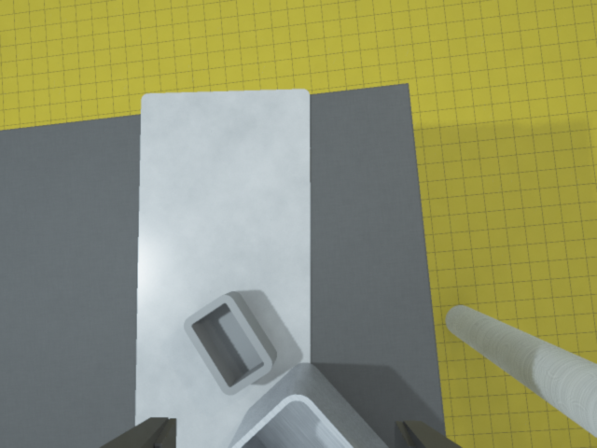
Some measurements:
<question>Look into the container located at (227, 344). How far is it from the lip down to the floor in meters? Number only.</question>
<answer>0.03</answer>
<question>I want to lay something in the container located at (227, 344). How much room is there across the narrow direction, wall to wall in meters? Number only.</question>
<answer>0.05</answer>
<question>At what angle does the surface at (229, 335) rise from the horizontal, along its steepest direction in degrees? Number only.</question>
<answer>0</answer>
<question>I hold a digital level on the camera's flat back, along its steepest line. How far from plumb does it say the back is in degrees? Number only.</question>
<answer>85</answer>
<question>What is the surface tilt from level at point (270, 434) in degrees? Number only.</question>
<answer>0</answer>
